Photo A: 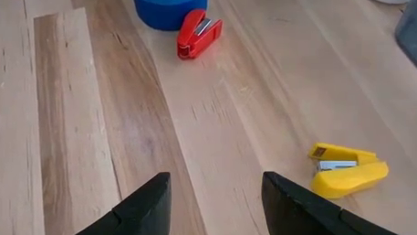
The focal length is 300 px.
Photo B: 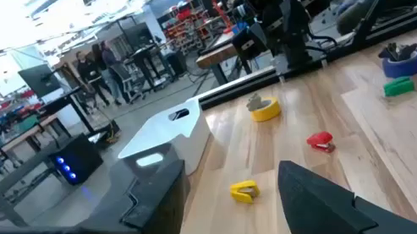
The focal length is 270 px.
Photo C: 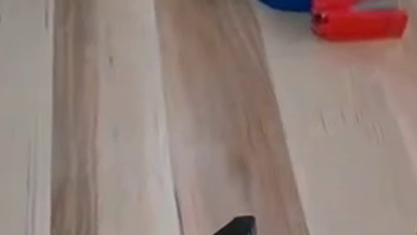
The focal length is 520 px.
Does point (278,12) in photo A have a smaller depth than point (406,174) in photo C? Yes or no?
no
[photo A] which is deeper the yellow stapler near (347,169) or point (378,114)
point (378,114)
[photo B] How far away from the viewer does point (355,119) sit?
about 425 mm
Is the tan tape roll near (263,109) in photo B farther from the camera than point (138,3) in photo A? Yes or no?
yes
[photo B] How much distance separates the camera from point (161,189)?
about 77 mm
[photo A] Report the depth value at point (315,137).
about 192 mm
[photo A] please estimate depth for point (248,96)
about 208 mm
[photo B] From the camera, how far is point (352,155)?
about 358 mm
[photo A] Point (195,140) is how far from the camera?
about 189 mm
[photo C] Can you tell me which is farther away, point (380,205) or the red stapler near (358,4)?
the red stapler near (358,4)
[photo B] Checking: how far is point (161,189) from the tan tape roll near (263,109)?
about 505 mm
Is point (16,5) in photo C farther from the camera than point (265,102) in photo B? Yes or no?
no
